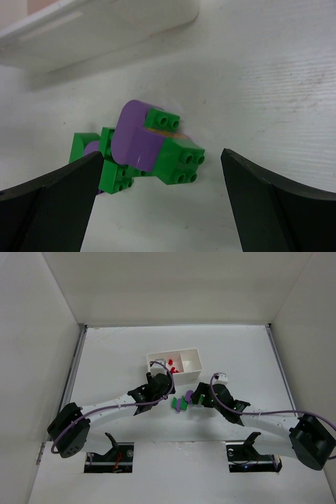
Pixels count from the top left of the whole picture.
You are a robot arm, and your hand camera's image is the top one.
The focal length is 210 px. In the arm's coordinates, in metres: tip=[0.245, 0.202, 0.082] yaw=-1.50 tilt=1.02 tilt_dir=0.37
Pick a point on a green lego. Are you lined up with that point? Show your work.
Green lego: pixel (181, 160)
Where the gripper would land if lowered straight down: (168, 153)
Gap right in the image ~ 0.011 m
Gap up in the image ~ -0.006 m
Image right, in the arm's axes = (cos(yaw), sin(yaw)) = (cos(-1.50), sin(-1.50)) = (0.071, -0.997)
Image up, in the arm's axes = (-sin(yaw), cos(yaw)) = (0.997, 0.071)
Move = gap right * image right + gap up * image up = 0.011 * (0.071, -0.997) + (-0.006) * (0.997, 0.071) = (-0.005, -0.011) m
New position = tip + move = (0.245, 0.202) + (-0.005, -0.011) = (0.240, 0.191) m
Distance to move = sqrt((-0.005)**2 + (-0.011)**2) = 0.012 m
Lined up (within 0.02 m)? 0.012 < 0.02, so yes
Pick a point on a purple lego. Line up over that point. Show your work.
Purple lego: pixel (137, 138)
Where the gripper would land if lowered straight down: (168, 153)
Gap right in the image ~ -0.023 m
Gap up in the image ~ 0.012 m
Image right, in the arm's axes = (cos(yaw), sin(yaw)) = (cos(-1.50), sin(-1.50)) = (0.071, -0.997)
Image up, in the arm's axes = (-sin(yaw), cos(yaw)) = (0.997, 0.071)
Move = gap right * image right + gap up * image up = -0.023 * (0.071, -0.997) + 0.012 * (0.997, 0.071) = (0.010, 0.024) m
New position = tip + move = (0.245, 0.202) + (0.010, 0.024) = (0.255, 0.226) m
Distance to move = sqrt(0.010**2 + 0.024**2) = 0.026 m
Lined up to begin with (within 0.02 m)? 0.026 >= 0.02, so no
